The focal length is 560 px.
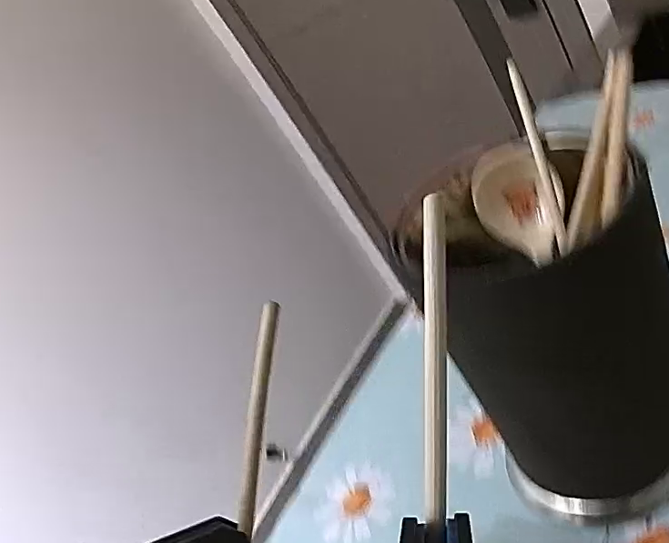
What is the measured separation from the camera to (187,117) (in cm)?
153.2

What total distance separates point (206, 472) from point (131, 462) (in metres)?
0.242

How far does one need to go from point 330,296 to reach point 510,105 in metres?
0.875

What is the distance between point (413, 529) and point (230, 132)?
1.626 meters

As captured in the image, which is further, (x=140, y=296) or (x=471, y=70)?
(x=140, y=296)

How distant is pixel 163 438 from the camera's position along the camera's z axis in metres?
1.428

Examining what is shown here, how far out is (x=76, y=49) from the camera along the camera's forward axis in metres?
1.296

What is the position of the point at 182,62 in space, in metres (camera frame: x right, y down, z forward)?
(-0.453, -0.622, 1.516)

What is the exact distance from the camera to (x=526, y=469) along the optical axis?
0.849 feet

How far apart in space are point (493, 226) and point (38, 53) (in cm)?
140.8

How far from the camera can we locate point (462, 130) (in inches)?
56.26

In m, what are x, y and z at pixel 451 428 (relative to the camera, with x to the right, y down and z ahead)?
(0.076, 0.102, 0.349)

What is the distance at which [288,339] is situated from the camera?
1747 millimetres

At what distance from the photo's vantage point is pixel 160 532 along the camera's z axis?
137.7 centimetres

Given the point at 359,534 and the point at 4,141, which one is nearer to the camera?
the point at 359,534

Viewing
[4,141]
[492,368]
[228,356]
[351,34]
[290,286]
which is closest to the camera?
[492,368]

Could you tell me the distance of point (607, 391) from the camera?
0.194 meters

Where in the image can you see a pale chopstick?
[434, 340]

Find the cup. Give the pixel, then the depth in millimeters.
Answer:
[573, 358], 186 millimeters
